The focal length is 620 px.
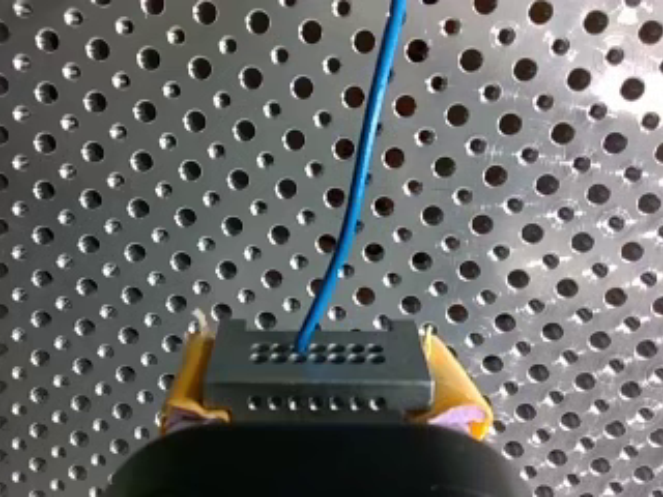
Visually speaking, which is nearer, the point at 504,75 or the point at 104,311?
the point at 504,75

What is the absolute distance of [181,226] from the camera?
261 mm

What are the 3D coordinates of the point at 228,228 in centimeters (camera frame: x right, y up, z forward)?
(-4.4, 0.8, 26.5)

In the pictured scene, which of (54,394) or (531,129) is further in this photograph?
(54,394)

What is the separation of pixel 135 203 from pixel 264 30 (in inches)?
3.51

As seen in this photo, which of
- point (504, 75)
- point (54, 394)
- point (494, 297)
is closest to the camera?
point (504, 75)

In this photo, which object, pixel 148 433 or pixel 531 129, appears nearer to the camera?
pixel 531 129

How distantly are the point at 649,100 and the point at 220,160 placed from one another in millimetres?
164

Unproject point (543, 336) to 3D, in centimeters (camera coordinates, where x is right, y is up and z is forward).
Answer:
(9.1, -3.8, 27.0)

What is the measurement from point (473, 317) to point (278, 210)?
0.10m

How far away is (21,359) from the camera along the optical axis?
0.935 feet

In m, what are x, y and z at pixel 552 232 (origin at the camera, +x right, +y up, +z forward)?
(0.088, 0.006, 0.255)

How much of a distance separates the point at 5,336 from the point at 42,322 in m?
0.02

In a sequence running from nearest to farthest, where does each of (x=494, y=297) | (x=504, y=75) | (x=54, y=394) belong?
(x=504, y=75), (x=494, y=297), (x=54, y=394)

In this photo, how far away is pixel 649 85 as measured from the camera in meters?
0.24

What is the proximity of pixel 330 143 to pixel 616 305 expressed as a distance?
0.14 meters

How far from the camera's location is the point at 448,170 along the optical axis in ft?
0.83

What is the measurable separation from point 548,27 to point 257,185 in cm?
12.3

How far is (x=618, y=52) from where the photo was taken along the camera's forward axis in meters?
0.23

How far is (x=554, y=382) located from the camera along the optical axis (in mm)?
275

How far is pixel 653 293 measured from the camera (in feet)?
0.85

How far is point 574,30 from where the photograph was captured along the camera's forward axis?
23.1 centimetres

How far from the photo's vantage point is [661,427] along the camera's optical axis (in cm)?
27.9
